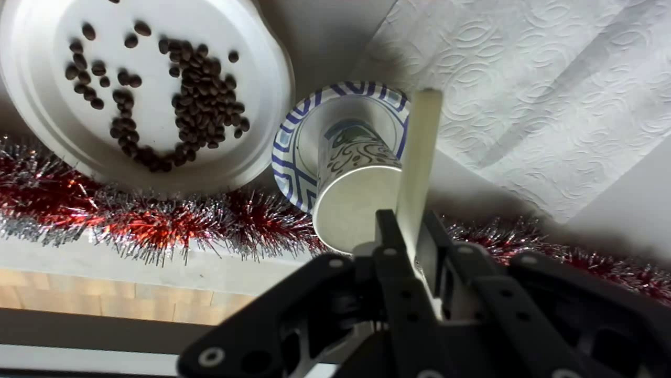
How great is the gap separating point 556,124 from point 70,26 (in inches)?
17.64

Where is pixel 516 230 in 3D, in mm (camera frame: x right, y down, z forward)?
(220, 48, 477)

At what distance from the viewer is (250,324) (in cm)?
9.4

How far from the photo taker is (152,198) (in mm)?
361

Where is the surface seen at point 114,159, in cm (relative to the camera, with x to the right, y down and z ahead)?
(-20.6, -2.9, 35.2)

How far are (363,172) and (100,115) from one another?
238mm

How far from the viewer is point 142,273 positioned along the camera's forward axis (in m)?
0.453

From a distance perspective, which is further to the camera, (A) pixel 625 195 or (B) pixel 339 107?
(A) pixel 625 195

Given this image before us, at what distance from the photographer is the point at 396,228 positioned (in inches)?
5.95

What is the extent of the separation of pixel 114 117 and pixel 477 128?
1.123 ft

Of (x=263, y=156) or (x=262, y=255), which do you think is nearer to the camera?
(x=263, y=156)

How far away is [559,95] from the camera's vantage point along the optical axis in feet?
1.257

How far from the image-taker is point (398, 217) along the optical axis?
16.2 centimetres

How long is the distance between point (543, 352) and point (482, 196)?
39.5 centimetres

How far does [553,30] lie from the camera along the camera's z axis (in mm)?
343

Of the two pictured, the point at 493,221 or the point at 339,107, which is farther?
the point at 493,221

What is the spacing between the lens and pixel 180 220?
36.9 cm
